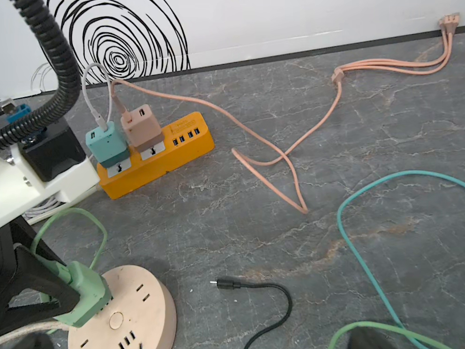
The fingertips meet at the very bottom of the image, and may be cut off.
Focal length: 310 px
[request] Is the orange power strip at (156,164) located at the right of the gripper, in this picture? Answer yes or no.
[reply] No
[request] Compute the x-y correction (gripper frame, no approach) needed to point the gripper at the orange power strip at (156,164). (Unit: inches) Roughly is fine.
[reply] 2 in to the left; 4 in down
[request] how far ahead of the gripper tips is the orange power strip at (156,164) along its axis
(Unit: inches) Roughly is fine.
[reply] 12 in
